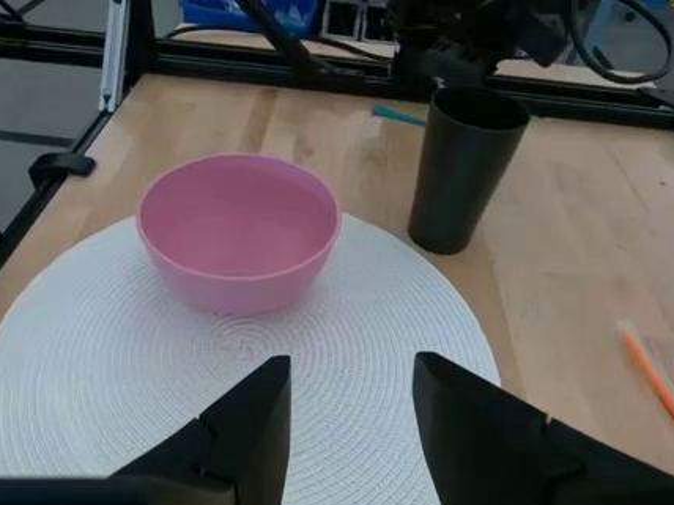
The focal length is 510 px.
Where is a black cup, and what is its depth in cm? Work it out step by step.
Pixel: (466, 165)
Endpoints: (418, 245), (489, 90)
Span in the image = sqrt((489 - 418)^2 + (245 - 90)^2) = 170 px
True span ≈ 14.2 cm
Depth = focal length * true span / span in the image = 510 * 14.2 / 170 = 42.6 cm
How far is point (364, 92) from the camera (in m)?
0.666
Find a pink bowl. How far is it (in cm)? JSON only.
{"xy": [241, 228], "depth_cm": 44.0}
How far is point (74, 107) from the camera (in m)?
2.207
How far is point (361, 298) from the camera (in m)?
0.413
